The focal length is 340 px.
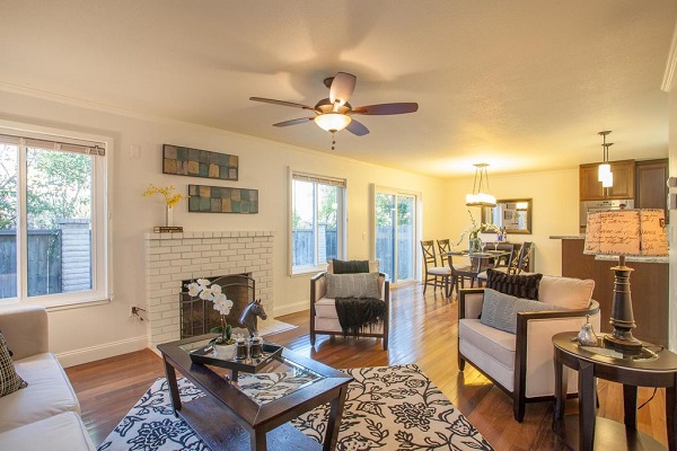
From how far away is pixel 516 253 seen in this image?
18.5ft

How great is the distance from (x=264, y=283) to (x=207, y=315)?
0.83 metres

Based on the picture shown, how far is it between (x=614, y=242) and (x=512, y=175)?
19.5ft

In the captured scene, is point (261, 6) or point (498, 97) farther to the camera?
point (498, 97)

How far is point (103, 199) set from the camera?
10.8 ft

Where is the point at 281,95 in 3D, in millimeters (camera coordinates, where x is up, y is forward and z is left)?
(1122, 2951, 491)

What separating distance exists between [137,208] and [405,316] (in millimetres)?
3523

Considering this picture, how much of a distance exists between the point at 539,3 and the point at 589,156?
4754 mm

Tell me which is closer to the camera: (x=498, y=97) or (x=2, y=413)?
(x=2, y=413)

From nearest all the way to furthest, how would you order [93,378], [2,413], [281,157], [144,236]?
[2,413] → [93,378] → [144,236] → [281,157]

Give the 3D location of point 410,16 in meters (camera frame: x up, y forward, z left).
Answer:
(1.12, 1.84, -0.38)

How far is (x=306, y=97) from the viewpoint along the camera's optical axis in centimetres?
301

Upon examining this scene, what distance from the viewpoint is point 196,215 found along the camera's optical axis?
12.8 ft

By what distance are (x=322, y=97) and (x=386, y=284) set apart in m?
1.90

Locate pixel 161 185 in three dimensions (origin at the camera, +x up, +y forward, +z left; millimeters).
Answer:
(425, 3633, 1872)

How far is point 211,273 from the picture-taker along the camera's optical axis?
3.92 m

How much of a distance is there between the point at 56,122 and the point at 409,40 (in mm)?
3048

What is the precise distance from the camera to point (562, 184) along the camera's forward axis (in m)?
6.66

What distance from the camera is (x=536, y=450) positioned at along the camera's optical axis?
75.7 inches

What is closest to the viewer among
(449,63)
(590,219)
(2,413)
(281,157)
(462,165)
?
(2,413)

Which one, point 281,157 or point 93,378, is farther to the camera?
point 281,157

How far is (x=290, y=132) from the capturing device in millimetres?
4176

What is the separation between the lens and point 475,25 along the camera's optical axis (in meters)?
1.92
